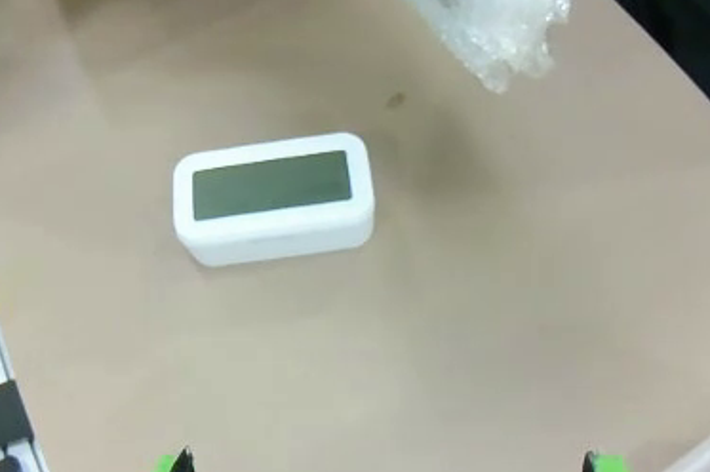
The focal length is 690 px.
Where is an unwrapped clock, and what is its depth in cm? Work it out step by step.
Position in the image: (273, 200)
Edges: (173, 215), (373, 186)
Span in the image = √((373 − 173)² + (215 − 186)²) = 202 px
Physical span ≈ 12.5 cm
Depth = focal length × physical span / span in the image = 690 × 12.5 / 202 = 42.7 cm
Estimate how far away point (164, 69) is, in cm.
52.5
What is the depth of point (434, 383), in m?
0.399
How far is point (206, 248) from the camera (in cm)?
42.3
